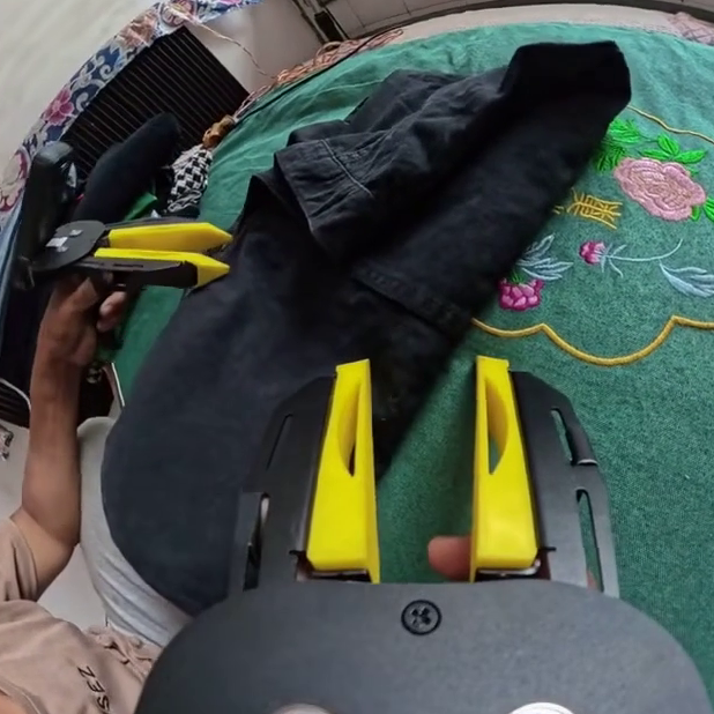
Query: Give the 3D distance separating the surface at (x=571, y=601) and the surface at (x=391, y=607). No need to be exact.
Result: That's roughly 0.03 m.
Query: From the camera, how far is the surface at (x=304, y=641)? No need to be exact.
Result: Looks like 0.04 m.
Query: Tell me how far into the scene the surface at (x=220, y=220) sits, measured from the camera. No need to be exact.
Result: Looks like 0.50 m.
